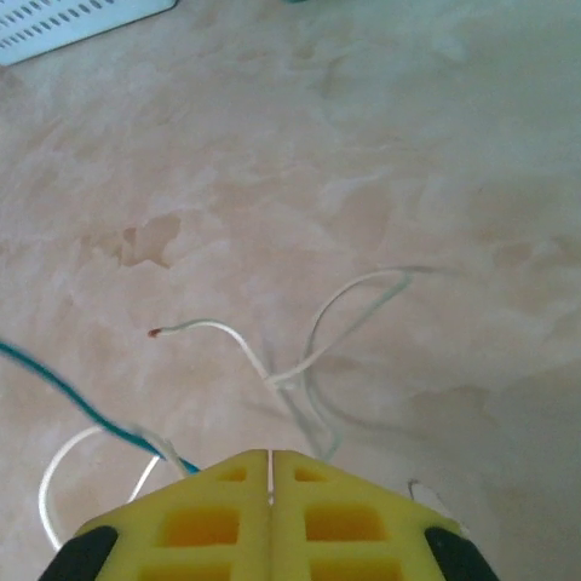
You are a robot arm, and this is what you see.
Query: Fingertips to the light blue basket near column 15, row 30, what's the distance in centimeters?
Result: The gap between the jaw tips and the light blue basket is about 44.3 cm.
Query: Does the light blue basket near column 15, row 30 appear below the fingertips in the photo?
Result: No.
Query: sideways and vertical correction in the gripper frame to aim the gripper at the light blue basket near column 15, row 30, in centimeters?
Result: To line the gripper up with the light blue basket near column 15, row 30 in its own frame, it should move 20.7 cm left and 10.0 cm up.
